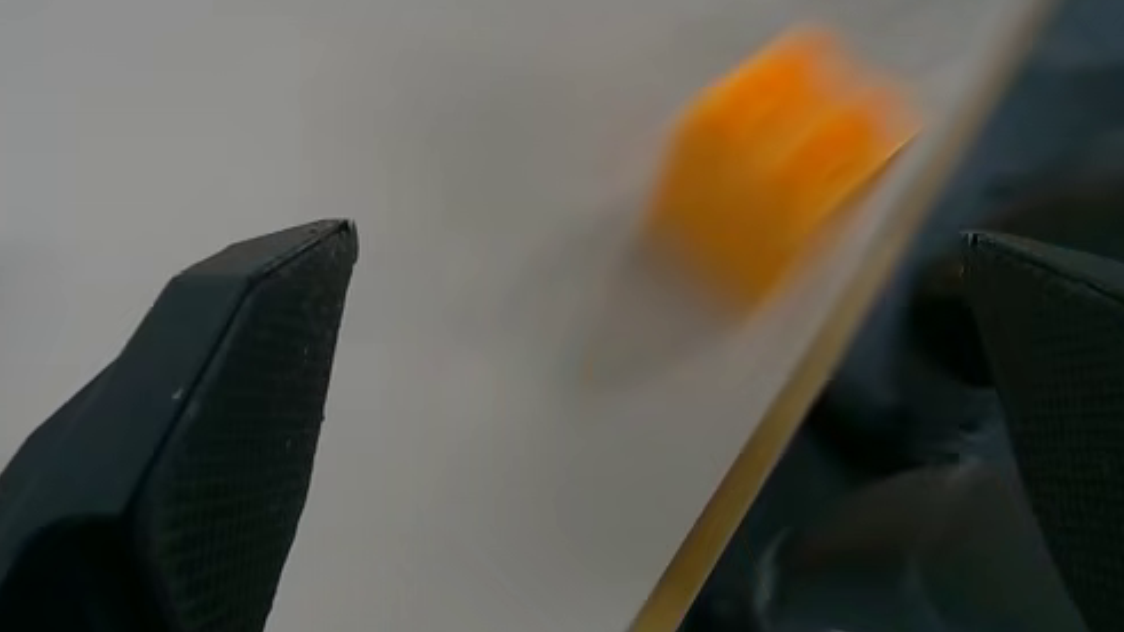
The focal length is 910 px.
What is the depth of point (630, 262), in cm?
18.0
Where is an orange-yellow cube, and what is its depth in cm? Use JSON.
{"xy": [800, 127], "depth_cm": 17.8}
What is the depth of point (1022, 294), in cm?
9.1
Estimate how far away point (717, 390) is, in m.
0.169
